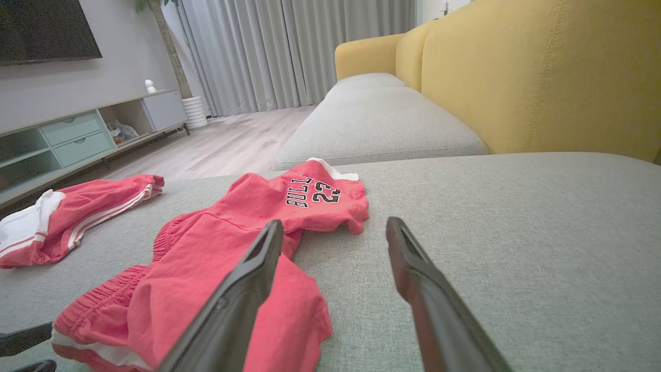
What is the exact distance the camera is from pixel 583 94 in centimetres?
46.0

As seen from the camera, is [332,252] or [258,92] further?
[258,92]

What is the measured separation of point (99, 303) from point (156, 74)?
3.635 meters

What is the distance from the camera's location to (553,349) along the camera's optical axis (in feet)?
0.510

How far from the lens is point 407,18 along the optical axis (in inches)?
121.12

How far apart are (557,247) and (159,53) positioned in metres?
3.946

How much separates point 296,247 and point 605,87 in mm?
633

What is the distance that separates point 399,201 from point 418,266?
0.786ft

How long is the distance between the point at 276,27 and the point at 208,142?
1924 millimetres

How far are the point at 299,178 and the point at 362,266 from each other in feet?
0.468

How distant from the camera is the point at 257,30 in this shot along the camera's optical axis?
10.785 ft

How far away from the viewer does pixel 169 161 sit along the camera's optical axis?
82.87 inches

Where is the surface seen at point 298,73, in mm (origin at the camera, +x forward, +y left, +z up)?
(3502, 450, 1849)

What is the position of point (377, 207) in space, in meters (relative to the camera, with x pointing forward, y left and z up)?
(0.306, -0.055, -0.001)

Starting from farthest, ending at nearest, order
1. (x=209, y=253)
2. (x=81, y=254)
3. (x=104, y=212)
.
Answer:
(x=104, y=212)
(x=81, y=254)
(x=209, y=253)

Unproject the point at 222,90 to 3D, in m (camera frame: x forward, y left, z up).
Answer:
(3.707, 1.581, 1.714)

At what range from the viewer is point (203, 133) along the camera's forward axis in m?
2.932

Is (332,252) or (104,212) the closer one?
(332,252)

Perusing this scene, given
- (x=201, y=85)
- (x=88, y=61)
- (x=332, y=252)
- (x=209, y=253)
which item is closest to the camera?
(x=209, y=253)

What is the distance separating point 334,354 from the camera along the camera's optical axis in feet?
0.573

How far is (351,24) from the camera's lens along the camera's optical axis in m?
3.161

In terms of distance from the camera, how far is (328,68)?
3445mm

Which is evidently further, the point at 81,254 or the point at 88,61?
the point at 88,61
